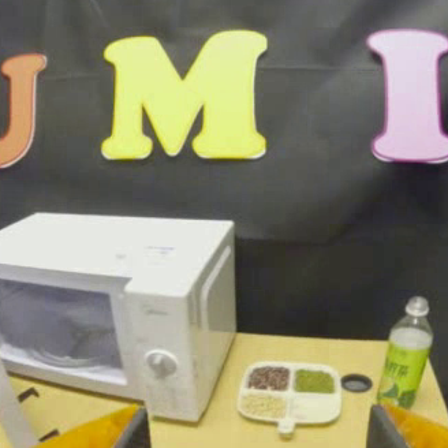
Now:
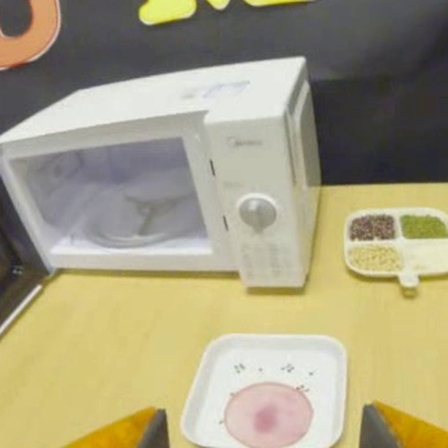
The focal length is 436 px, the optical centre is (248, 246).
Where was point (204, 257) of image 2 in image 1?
[118, 386]
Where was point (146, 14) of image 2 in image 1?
[108, 148]
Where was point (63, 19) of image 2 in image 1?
[35, 135]
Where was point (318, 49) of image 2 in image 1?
[251, 208]
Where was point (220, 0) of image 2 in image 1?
[173, 147]
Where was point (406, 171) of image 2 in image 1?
[316, 319]
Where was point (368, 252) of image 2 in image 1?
[258, 399]
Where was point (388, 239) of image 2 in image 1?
[279, 390]
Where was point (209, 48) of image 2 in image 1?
[159, 190]
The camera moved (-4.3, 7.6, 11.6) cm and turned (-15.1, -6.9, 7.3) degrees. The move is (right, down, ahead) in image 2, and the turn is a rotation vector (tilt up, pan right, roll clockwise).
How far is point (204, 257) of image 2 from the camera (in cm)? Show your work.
Match in image 1: (118, 386)
Lens distortion: too large to triangulate
Depth: about 57.7 cm
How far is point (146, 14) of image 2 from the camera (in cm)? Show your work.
Match in image 1: (108, 148)
Lens distortion: too large to triangulate
Depth: about 72.7 cm
